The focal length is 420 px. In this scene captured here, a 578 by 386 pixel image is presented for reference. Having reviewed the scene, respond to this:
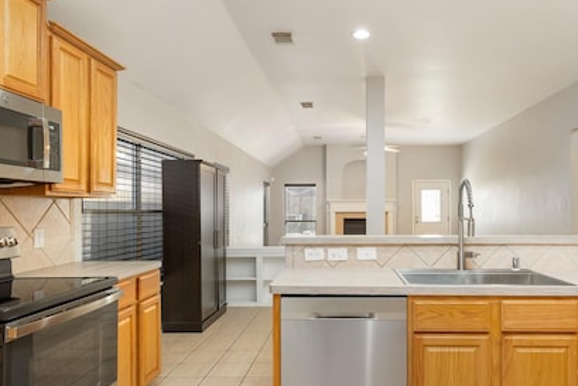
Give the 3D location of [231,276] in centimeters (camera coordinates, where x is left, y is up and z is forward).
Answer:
(74, -112, 567)

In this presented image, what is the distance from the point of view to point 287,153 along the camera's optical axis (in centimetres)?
972

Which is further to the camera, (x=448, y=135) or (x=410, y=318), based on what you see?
(x=448, y=135)

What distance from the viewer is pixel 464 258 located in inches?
97.8

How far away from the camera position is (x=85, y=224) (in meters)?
3.32

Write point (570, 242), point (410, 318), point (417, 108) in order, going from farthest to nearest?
point (417, 108) → point (570, 242) → point (410, 318)

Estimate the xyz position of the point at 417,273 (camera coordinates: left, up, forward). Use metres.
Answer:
(-0.78, -0.48, 2.42)

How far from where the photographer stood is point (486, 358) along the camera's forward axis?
1.90m

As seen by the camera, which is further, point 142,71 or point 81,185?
point 142,71

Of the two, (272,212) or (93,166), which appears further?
(272,212)

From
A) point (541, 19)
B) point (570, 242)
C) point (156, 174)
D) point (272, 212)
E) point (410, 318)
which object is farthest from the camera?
point (272, 212)

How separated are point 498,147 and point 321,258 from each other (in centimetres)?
576

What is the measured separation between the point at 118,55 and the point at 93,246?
1.48m

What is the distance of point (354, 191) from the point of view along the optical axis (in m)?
9.82

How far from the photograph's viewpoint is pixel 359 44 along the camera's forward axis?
12.1 ft

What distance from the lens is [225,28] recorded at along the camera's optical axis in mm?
3509

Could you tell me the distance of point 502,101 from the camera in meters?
5.48

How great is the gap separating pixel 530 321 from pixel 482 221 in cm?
661

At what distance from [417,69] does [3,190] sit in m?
3.64

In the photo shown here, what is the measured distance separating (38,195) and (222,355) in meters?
2.01

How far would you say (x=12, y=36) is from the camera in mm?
2100

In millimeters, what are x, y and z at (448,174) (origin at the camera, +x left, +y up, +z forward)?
(-3755, 426, 9446)

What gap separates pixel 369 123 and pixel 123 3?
2558mm
